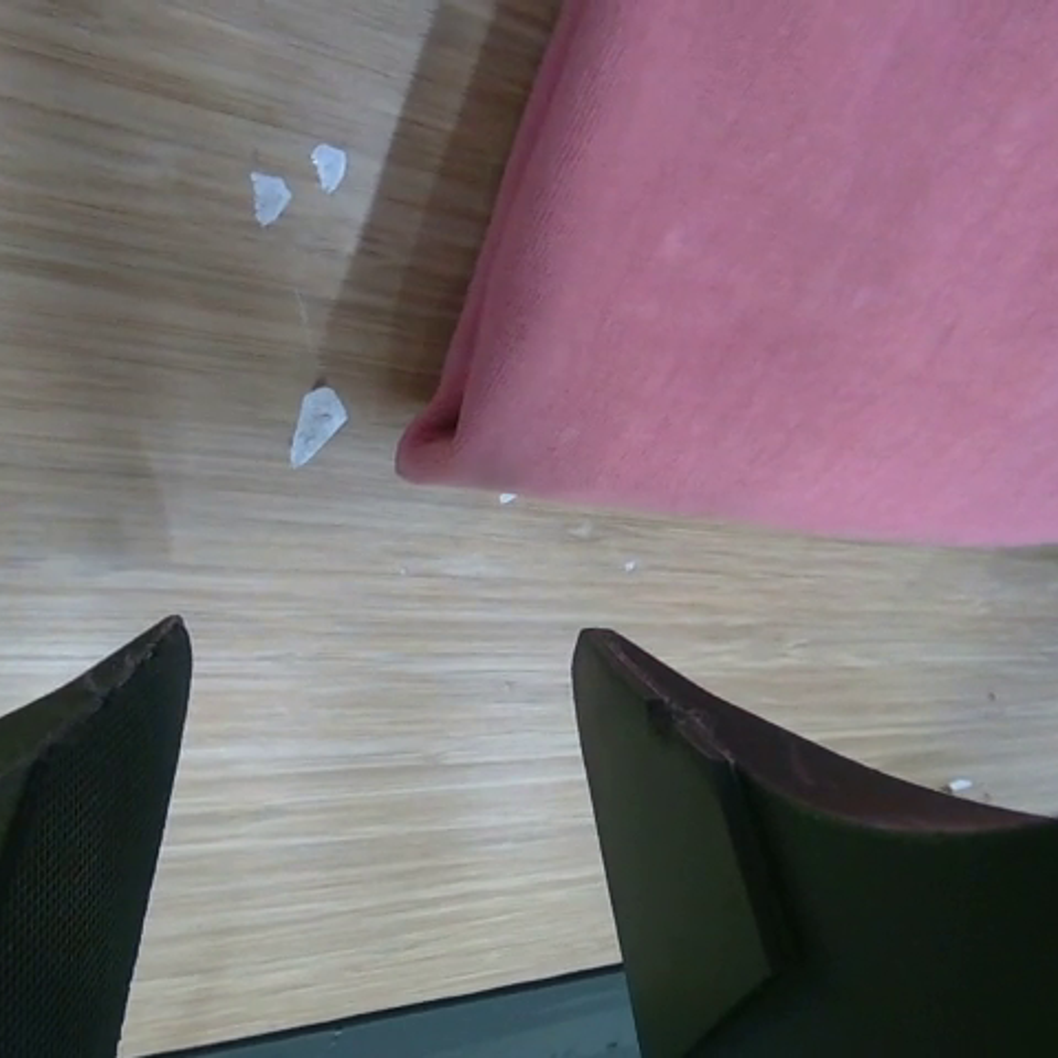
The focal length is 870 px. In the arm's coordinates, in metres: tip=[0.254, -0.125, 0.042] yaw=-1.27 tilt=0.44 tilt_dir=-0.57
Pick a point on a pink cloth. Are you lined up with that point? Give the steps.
Pink cloth: pixel (790, 287)
Going straight down, the gripper lands at: (334, 539)
Gap right in the picture ≈ 0.072 m
Gap up in the picture ≈ 0.053 m
Picture right, in the arm's axes = (cos(yaw), sin(yaw)) = (cos(-1.27), sin(-1.27)) = (0.296, -0.955)
Picture up, in the arm's axes = (-sin(yaw), cos(yaw)) = (0.955, 0.296)
Move = gap right × picture right + gap up × picture up = 0.072 × (0.296, -0.955) + 0.053 × (0.955, 0.296) = (0.072, -0.053) m
Target = tip + move = (0.254, -0.125) + (0.072, -0.053) = (0.326, -0.178) m
Distance to move = √(0.072² + (-0.053)²) = 0.089 m
Lined up (within 0.02 m)? 0.089 ≥ 0.02, so no
